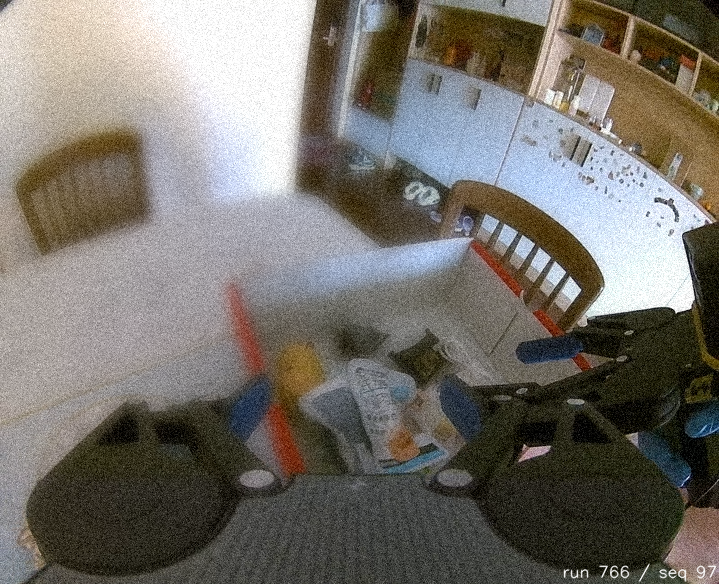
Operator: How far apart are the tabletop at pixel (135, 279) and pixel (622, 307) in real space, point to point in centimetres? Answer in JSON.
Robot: {"value_cm": 197.5}
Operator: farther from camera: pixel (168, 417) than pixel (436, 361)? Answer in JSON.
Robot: {"value": false}
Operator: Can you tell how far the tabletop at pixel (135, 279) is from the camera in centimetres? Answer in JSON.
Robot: {"value_cm": 38.7}
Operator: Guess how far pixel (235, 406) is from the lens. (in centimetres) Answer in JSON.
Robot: {"value_cm": 10.5}
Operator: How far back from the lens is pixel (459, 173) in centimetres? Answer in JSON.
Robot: {"value_cm": 202.0}
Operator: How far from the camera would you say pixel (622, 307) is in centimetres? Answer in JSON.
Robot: {"value_cm": 137.5}
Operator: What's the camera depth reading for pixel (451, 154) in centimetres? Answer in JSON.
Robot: {"value_cm": 201.1}
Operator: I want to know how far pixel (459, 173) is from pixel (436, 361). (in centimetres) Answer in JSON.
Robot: {"value_cm": 198.3}
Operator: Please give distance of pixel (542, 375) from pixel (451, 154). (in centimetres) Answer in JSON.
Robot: {"value_cm": 202.9}
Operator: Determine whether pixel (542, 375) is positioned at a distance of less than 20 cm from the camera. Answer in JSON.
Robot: {"value": false}
